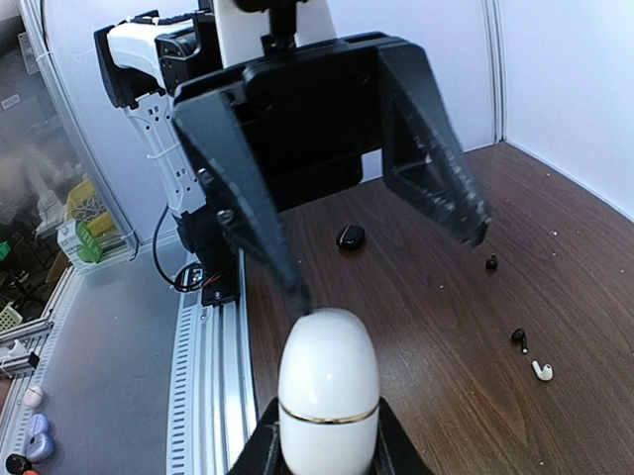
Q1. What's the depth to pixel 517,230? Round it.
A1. 51 cm

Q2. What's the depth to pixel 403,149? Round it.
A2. 14 cm

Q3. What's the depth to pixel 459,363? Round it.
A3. 36 cm

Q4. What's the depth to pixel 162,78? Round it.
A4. 24 cm

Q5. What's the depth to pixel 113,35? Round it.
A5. 30 cm

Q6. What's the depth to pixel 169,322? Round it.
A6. 53 cm

